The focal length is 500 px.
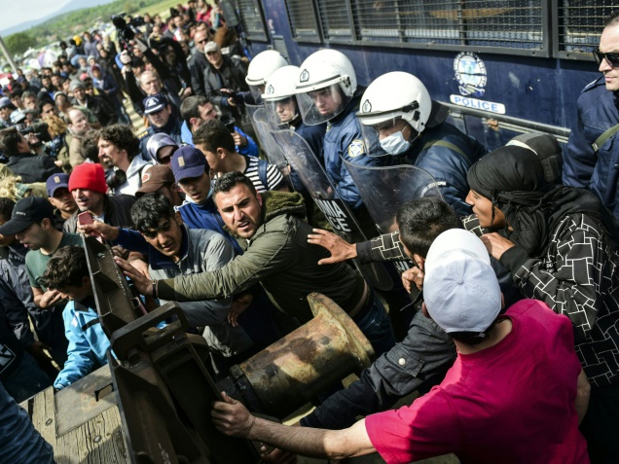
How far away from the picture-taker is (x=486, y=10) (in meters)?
4.09

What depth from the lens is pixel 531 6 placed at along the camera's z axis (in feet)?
11.9

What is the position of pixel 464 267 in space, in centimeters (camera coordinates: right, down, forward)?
(48, 11, 158)

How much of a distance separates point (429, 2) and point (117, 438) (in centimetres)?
446

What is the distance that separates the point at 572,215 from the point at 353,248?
1132mm

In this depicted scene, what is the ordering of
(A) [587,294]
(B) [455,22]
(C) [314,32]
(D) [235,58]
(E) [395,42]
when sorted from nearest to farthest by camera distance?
(A) [587,294] < (B) [455,22] < (E) [395,42] < (C) [314,32] < (D) [235,58]

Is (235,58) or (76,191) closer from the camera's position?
(76,191)

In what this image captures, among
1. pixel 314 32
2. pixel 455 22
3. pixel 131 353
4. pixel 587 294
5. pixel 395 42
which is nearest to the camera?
pixel 131 353

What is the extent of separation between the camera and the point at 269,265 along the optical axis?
8.92ft

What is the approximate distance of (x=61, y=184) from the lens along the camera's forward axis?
434 centimetres

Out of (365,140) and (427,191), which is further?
(365,140)

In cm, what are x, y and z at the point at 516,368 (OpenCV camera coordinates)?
(66, 43, 162)

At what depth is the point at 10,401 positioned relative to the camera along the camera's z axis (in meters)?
1.92

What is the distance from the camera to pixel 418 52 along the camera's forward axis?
5168mm

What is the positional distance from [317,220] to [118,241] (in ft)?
6.67

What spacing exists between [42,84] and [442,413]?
66.9 feet

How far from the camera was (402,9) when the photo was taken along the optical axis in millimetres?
5208

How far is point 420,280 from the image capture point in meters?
2.31

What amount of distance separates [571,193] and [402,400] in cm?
201

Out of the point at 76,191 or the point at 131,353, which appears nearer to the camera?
the point at 131,353

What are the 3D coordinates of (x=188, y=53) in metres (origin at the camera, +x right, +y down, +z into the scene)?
(-3.21, -4.74, 13.02)

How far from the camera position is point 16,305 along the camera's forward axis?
3.80 m

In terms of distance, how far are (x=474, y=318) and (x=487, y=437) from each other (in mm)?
399
